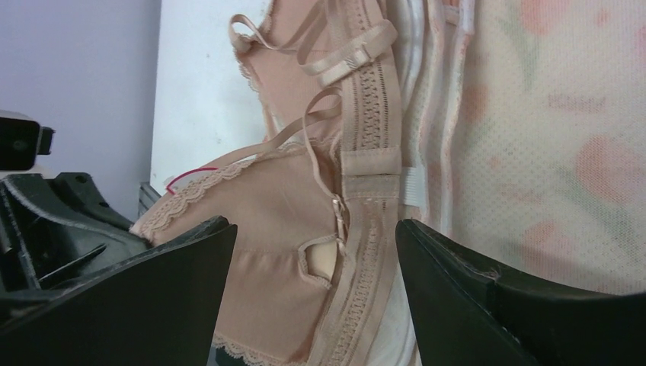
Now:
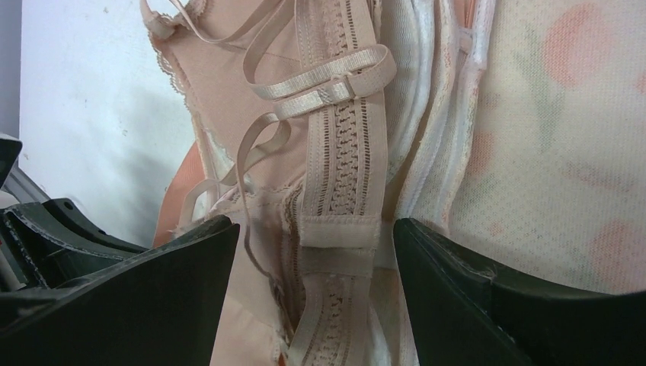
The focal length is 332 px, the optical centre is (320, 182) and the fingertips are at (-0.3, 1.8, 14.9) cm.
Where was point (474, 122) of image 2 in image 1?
[464, 74]
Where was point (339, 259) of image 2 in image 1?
[372, 185]
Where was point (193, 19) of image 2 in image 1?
[263, 36]
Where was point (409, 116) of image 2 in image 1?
[412, 72]
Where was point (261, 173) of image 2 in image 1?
[315, 131]
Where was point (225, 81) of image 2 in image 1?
[286, 77]
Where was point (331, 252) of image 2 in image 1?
[366, 180]
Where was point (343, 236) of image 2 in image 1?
[373, 165]
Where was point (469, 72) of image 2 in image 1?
[458, 37]
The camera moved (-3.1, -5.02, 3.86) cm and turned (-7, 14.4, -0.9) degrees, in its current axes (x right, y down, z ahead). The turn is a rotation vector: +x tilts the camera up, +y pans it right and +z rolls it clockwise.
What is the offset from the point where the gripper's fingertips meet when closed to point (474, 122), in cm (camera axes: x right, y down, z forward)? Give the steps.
In image 1: (464, 74)
Lens distortion: small
Corrected for the turn = (464, 74) rotated by (7, -14.4, 0.9) degrees = (379, 39)
Shift in x = 379 - 474 = -95 px
Pixels from centre = 379 - 320 = 59 px
Depth = (focal length × move right - pixels from centre × move ahead) / shift = (332 × (-3.1) - 59 × 3.86) / (-95) = (-1029.2 - 227.74) / (-95) = -1256.94 / (-95) = 13.2 cm
Right of the camera = (x - centre x) × depth / focal length = (474 - 320) × 13.2 / 332 = 6.1 cm
Down from the camera = (y - centre y) × depth / focal length = (122 - 182) × 13.2 / 332 = -2.4 cm
Offset = (right, down, depth) - fingertips = (6.1, -2.4, 13.2) - (-0.3, 1.8, 14.9) = (6.4, -4.2, -1.7) cm
Would closing now pinch that exact spot? no
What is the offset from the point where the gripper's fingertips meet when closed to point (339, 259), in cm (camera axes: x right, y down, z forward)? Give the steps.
In image 1: (372, 185)
Lens distortion: small
Corrected for the turn = (372, 185) rotated by (7, -14.4, 0.9) degrees = (288, 144)
Shift in y = 144 - 259 = -115 px
Pixels from centre = 144 - 182 = -38 px
Depth = (focal length × move down - pixels from centre × move ahead) / shift = (332 × (-5.02) - (-38) × 3.86) / (-115) = (-1666.64 - (-146.68)) / (-115) = -1519.96 / (-115) = 13.2 cm
Right of the camera = (x - centre x) × depth / focal length = (339 - 320) × 13.2 / 332 = 0.8 cm
Down from the camera = (y - centre y) × depth / focal length = (259 - 182) × 13.2 / 332 = 3.1 cm
Offset = (right, down, depth) - fingertips = (0.8, 3.1, 13.2) - (-0.3, 1.8, 14.9) = (1.1, 1.3, -1.7) cm
Would closing now pinch that exact spot? yes
